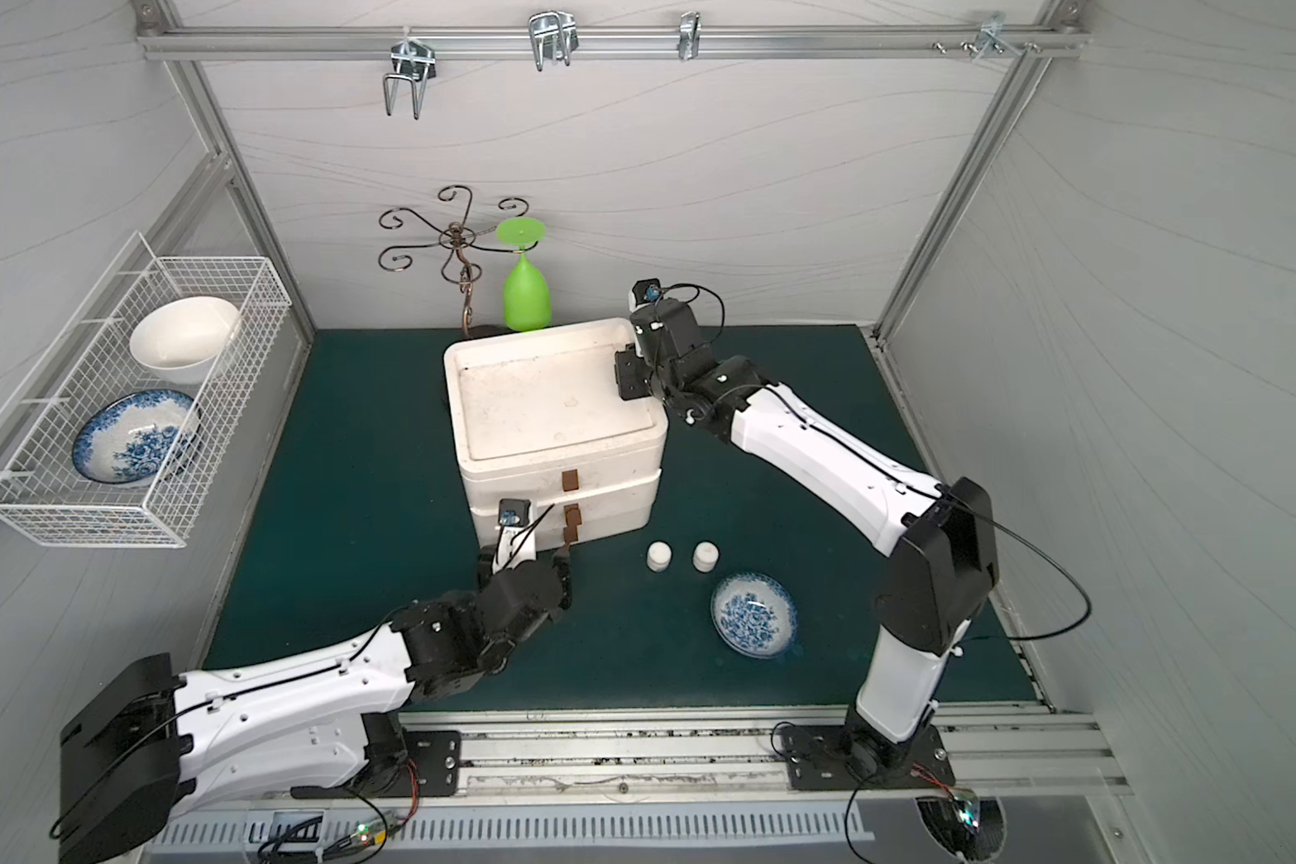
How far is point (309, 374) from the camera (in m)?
1.185
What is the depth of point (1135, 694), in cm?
73.5
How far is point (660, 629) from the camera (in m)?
0.902
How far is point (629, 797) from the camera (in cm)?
72.8
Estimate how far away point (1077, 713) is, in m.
0.803
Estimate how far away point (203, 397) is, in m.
0.626
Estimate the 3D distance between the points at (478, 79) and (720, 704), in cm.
92.9
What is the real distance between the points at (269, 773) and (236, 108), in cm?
88.5
